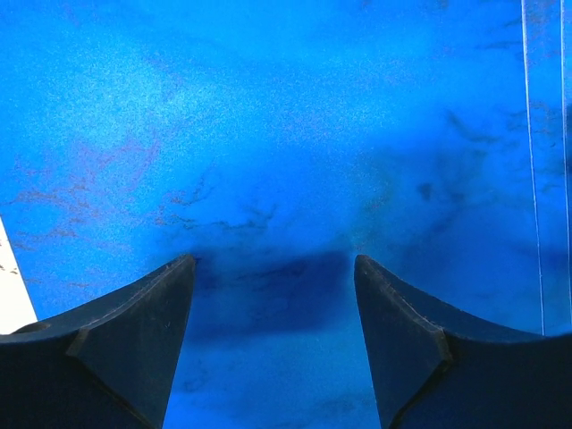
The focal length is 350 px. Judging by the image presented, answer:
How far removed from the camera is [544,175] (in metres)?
0.16

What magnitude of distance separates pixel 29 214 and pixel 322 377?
0.466ft

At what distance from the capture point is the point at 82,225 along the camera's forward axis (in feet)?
0.45

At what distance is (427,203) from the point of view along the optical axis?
0.15 meters

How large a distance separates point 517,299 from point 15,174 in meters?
0.22

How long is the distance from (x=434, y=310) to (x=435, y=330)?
0.02 metres

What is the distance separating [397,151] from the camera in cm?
14.7

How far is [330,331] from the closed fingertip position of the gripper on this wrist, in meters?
0.04

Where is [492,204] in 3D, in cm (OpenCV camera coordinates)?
(9.2, -0.7, 15.6)

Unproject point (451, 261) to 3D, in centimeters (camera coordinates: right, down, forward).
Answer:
(7.4, 1.9, 15.9)

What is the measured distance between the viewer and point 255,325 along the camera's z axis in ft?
0.51

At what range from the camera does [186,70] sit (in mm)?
132

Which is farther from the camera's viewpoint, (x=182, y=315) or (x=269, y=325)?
(x=269, y=325)

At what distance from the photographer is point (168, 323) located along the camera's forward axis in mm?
117

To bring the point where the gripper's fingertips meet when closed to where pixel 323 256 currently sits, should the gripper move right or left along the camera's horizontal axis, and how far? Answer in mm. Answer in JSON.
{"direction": "right", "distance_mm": 22}

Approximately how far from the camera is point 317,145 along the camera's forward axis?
0.468 ft

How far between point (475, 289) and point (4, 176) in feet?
0.67

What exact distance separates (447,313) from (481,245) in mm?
90

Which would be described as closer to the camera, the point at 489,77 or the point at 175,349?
the point at 175,349

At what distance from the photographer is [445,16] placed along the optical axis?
5.46 inches

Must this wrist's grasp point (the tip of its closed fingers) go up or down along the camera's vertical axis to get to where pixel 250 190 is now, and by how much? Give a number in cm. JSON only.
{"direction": "up", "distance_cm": 3.0}

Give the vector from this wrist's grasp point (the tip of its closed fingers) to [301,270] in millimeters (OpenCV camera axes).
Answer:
(12, 3, 3)

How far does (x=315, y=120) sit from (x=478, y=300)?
0.373 ft

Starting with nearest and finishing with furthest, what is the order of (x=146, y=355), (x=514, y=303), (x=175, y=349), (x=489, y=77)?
(x=146, y=355), (x=175, y=349), (x=489, y=77), (x=514, y=303)

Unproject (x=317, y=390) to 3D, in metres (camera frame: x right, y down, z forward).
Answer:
(0.013, 0.080, 0.164)

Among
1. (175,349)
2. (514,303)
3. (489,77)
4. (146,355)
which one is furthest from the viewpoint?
(514,303)

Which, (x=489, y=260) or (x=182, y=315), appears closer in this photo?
(x=182, y=315)
